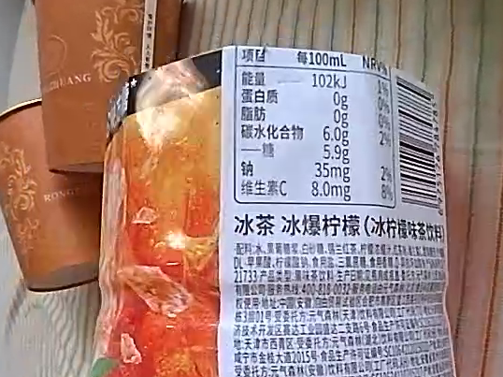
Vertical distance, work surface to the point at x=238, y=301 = 6.8 cm.
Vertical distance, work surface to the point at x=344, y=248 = 5.5 cm.
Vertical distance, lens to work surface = 12.6 cm.
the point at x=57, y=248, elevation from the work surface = 3.3 cm.
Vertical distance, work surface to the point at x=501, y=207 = 0.0 cm.
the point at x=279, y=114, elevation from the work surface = 6.4 cm.
